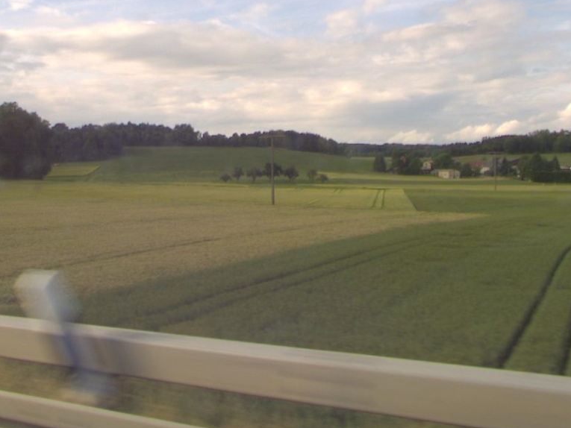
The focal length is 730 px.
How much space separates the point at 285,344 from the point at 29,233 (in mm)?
48350

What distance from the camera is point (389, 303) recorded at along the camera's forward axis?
39845 millimetres

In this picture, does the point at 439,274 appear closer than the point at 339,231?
Yes

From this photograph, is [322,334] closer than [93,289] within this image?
Yes

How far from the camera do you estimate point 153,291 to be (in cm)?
3983

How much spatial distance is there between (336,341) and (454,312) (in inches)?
404

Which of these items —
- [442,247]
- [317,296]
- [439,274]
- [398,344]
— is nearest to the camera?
[398,344]

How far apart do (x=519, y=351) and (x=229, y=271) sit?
21883mm

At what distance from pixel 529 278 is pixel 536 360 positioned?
21.5 metres

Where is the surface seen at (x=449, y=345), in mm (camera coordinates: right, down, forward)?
(6407, 5071, 31022)

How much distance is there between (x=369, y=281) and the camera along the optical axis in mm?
45636

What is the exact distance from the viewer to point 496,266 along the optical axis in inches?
2156

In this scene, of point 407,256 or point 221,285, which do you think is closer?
point 221,285

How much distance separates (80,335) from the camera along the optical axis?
95.3ft

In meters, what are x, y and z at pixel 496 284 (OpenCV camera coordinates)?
(12.65, 4.13, 47.76)

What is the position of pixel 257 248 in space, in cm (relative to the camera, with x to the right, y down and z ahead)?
(-258, 281, 6244)

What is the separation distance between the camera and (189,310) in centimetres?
3554

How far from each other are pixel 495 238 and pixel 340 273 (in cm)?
3146

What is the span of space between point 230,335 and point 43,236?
43.2 m

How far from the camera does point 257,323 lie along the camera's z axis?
33.2 metres

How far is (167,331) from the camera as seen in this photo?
3037cm

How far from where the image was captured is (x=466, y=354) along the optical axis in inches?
1164

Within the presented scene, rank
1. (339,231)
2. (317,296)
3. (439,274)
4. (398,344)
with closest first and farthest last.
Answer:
(398,344)
(317,296)
(439,274)
(339,231)
